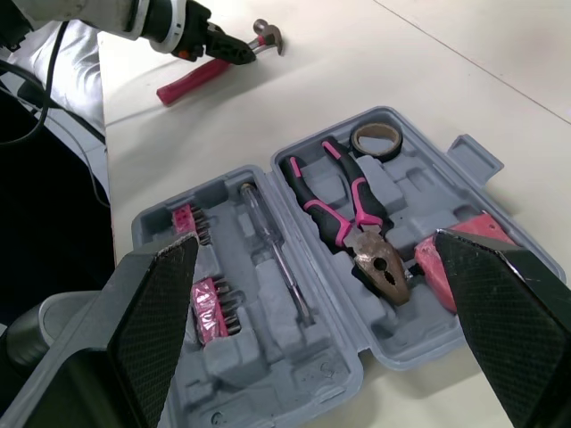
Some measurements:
Has the screwdriver located at [277, 254] got more than 10 cm of space between it and the camera?
1. No
2. Yes

2

Can you tell how far the tool case located at [303, 366] is from the camera?
1. 12.3 cm
2. 20.5 cm

2

Estimate the camera's range to pixel [270, 316].
1. 12.7 cm
2. 39.4 cm
3. 69.6 cm
4. 22.3 cm

4

Is pixel [181, 299] or the tape roll located at [375, 135] the nearer one?
1. pixel [181, 299]
2. the tape roll located at [375, 135]

1

Which one is closer up, pixel [324, 79] or pixel [261, 277]?
1. pixel [261, 277]
2. pixel [324, 79]

1

Please tell me the depth of pixel [432, 215] as seen from the camera.
1. 2.6 cm
2. 5.5 cm
3. 24.1 cm
4. 11.5 cm

3

Camera-to-pixel [209, 27] range?
1. 55.2 cm
2. 39.1 cm

2

